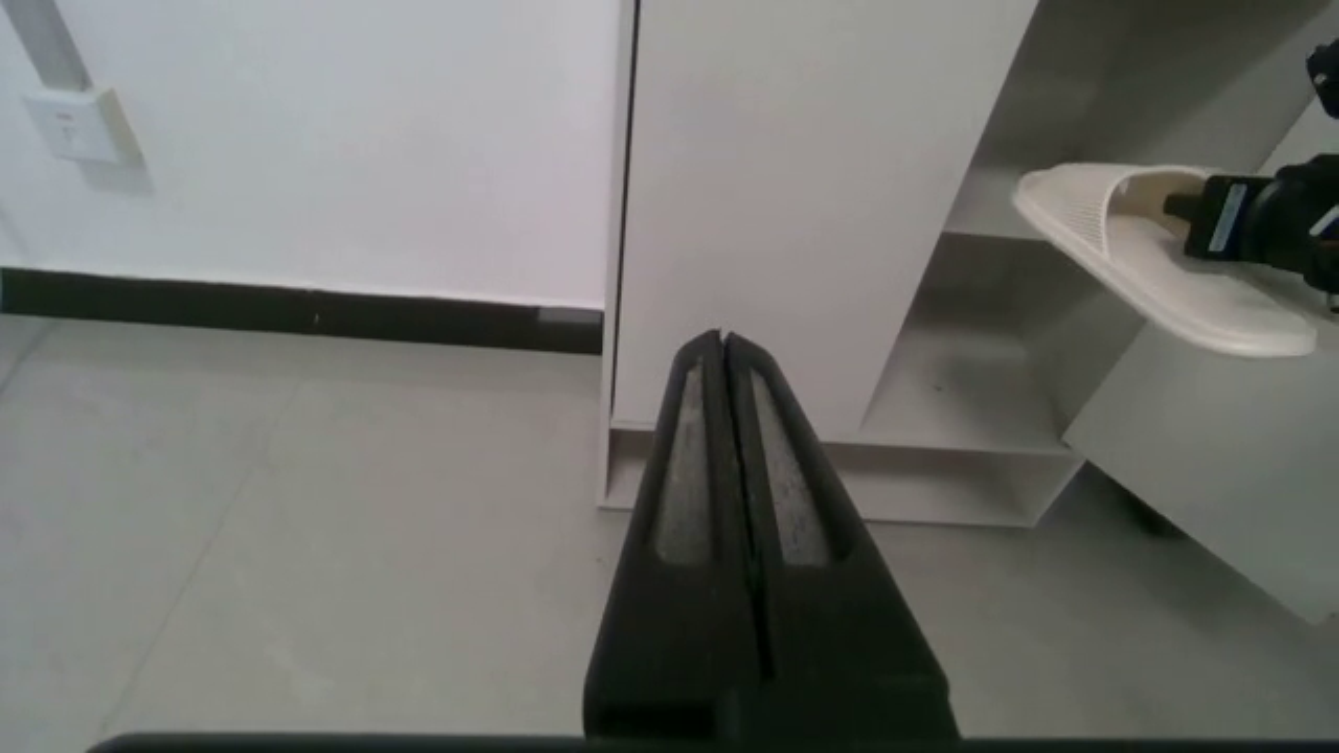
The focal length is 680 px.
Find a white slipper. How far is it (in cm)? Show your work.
Position in the image: (1091, 206)
Edges: (1073, 163), (1312, 349)
Apparent span = sqrt((1312 - 1073)^2 + (349 - 163)^2) = 303 px
Actual span: about 17.1 cm
Distance = focal length * actual span / apparent span = 680 * 17.1 / 303 = 38.4 cm
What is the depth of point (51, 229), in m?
0.785
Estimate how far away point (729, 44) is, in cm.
42.2
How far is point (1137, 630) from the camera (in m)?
0.718
